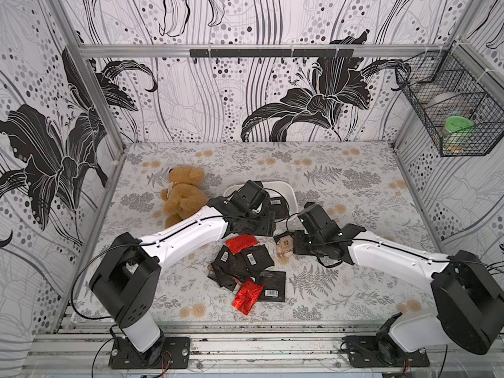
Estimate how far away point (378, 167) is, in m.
1.162
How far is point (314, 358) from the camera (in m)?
0.748
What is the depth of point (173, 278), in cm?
88.6
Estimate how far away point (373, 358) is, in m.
0.738
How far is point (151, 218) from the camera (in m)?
1.022
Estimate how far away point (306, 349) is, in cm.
76.5
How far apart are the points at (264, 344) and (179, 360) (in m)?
0.221
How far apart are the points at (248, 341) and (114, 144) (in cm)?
90.8
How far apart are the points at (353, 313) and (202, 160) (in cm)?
75.3
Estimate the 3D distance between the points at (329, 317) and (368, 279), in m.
0.173
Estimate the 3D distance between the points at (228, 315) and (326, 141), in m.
0.801
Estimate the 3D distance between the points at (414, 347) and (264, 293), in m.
0.377
